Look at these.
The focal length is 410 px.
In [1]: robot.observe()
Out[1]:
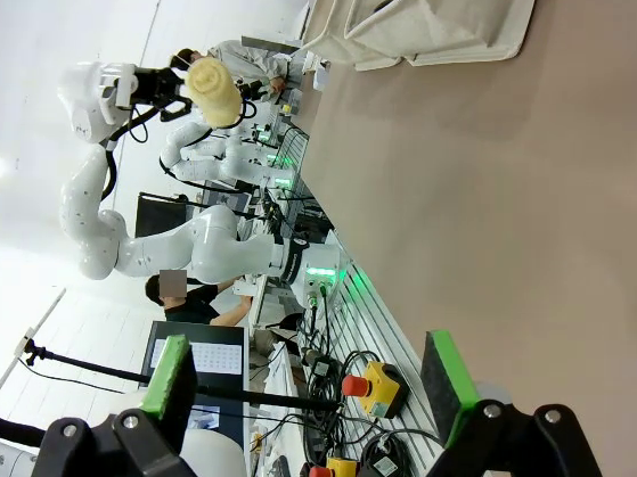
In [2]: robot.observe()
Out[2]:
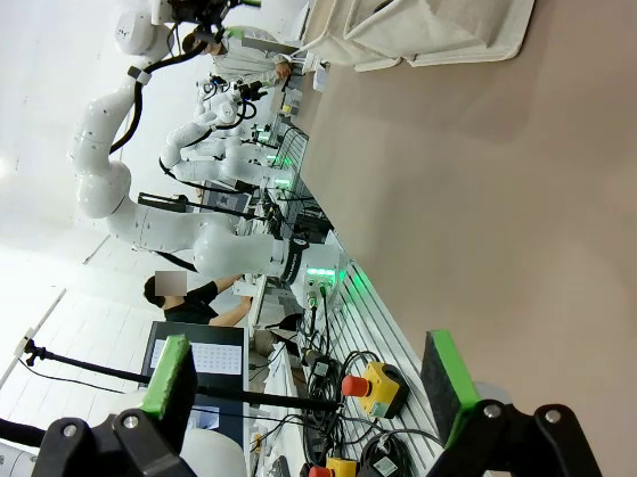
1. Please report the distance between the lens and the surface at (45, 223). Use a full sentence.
The distance between the camera and the surface at (45, 223) comes out to 13.6 feet.
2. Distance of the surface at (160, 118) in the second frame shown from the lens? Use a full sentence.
In camera coordinates, the surface at (160, 118) in the second frame shown has a depth of 13.7 feet.
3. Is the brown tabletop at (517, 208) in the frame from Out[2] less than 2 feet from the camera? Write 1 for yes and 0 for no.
1
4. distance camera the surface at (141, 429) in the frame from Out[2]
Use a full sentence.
The distance between the camera and the surface at (141, 429) in the frame from Out[2] comes out to 0.3 feet.
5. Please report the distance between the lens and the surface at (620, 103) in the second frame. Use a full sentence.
The surface at (620, 103) in the second frame is at a depth of 0.7 feet.
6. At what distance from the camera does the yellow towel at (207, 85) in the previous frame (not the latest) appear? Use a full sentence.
The depth at the yellow towel at (207, 85) in the previous frame (not the latest) is 2.3 feet.
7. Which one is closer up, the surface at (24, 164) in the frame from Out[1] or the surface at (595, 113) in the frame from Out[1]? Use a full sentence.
Measured from the camera, the closer of the surface at (24, 164) in the frame from Out[1] and the surface at (595, 113) in the frame from Out[1] is the surface at (595, 113) in the frame from Out[1].
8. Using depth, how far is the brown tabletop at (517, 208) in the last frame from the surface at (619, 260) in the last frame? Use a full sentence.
Going straight from the brown tabletop at (517, 208) in the last frame to the surface at (619, 260) in the last frame covers 0.4 feet.
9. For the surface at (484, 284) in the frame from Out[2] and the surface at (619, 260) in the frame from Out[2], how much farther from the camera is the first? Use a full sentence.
The additional distance from the camera to the surface at (484, 284) in the frame from Out[2], beyond the surface at (619, 260) in the frame from Out[2], is 0.4 feet.
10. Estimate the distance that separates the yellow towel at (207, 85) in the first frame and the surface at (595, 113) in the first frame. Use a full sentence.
Taking depth into account, the yellow towel at (207, 85) in the first frame and the surface at (595, 113) in the first frame are 2.1 feet apart.
